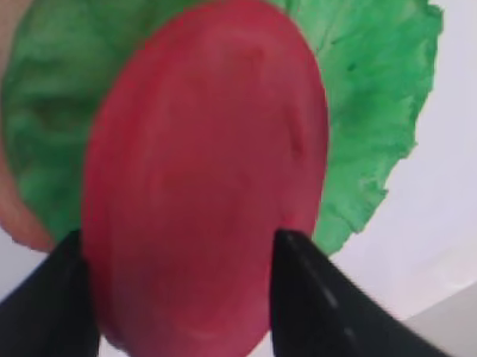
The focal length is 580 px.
Q1. how far left or right do the fingers have to go to be in line with the lettuce located at <344, 16>
I need it in inches. Positive means right.
A1. 1.5

Q2. Could you tell me the side and height adjustment to line the gripper up with the tomato slice located at <207, 180> (inches)? Positive means right and down.
A2. 0.1, -0.7

Q3. the depth at the lettuce located at <344, 16> (inches)?
A3. 5.6

Q4. In the robot's wrist image, does the tool tip move up or down to aim at the lettuce located at <344, 16>?
A4. up

